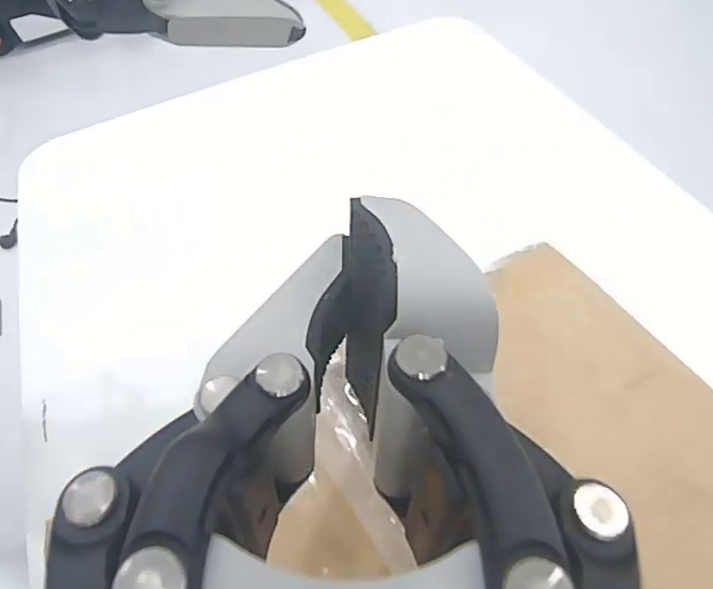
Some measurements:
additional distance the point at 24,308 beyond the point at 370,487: 265 mm.
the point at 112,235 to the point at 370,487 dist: 411 mm.
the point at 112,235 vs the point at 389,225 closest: The point at 389,225.
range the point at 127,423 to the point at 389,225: 354 mm.
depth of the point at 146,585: 59 mm.
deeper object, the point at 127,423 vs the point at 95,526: The point at 127,423.
